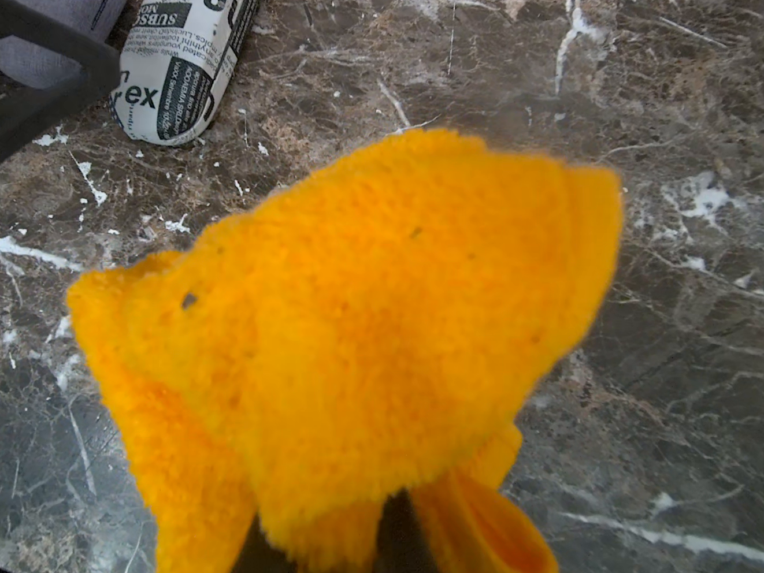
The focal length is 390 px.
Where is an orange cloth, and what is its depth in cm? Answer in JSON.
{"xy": [319, 360], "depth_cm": 6.3}
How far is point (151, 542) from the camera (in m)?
0.200
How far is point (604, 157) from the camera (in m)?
0.222
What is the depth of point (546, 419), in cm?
19.6
